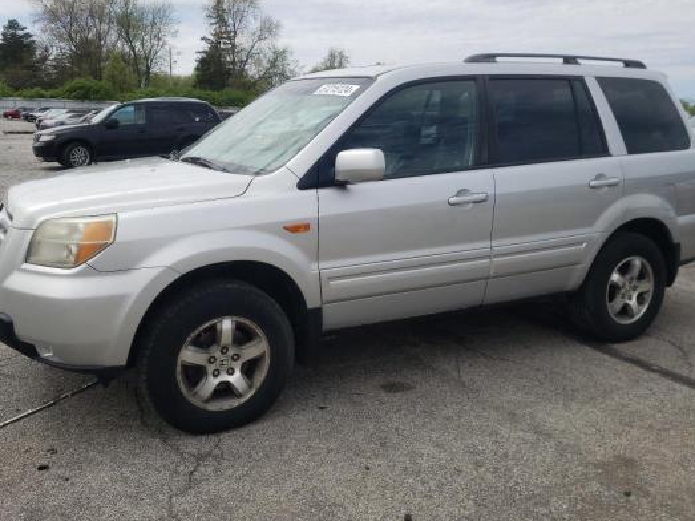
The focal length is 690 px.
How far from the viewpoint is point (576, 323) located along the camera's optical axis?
186 inches

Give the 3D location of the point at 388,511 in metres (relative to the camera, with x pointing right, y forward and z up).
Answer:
(0.16, 2.80, -1.00)

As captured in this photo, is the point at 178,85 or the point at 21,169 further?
the point at 178,85

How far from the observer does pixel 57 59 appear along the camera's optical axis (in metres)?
70.3

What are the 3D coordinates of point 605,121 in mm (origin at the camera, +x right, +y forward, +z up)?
(1680, 4520, 906)

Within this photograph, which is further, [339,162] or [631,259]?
[631,259]

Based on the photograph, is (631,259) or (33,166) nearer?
(631,259)

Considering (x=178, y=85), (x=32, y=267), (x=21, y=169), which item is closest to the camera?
(x=32, y=267)

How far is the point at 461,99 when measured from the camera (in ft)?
13.3

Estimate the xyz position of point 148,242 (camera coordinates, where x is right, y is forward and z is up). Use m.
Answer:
(-0.89, 3.10, 0.08)

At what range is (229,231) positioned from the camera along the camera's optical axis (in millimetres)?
3264

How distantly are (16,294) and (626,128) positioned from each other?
150 inches

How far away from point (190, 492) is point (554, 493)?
1526 mm

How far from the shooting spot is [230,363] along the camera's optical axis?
3.38 meters

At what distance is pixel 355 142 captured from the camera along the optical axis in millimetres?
3636

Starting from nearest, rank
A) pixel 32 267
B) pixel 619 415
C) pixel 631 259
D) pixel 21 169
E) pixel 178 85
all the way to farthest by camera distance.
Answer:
pixel 32 267 → pixel 619 415 → pixel 631 259 → pixel 21 169 → pixel 178 85

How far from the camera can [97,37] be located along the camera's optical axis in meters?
68.9

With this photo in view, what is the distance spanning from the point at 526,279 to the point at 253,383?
1835 millimetres

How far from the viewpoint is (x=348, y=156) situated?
3360mm

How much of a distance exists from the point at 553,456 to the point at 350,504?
103 centimetres

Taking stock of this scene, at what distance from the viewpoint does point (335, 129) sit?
3.60m

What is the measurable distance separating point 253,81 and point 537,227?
71260 mm

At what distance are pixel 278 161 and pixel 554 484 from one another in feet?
6.63
